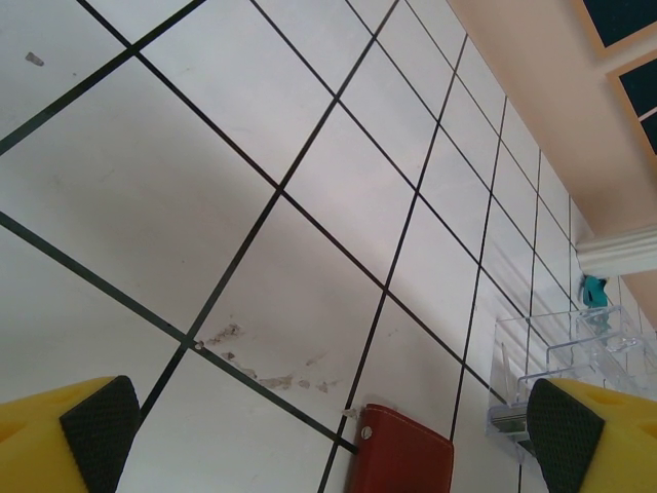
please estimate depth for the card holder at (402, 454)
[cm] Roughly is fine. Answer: Approximately 23cm
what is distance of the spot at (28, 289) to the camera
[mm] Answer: Approximately 143mm
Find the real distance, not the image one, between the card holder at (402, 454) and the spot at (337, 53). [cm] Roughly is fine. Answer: Approximately 28cm
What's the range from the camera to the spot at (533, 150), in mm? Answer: Approximately 559mm
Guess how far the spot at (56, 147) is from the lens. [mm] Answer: Approximately 161mm
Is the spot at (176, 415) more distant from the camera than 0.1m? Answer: Yes
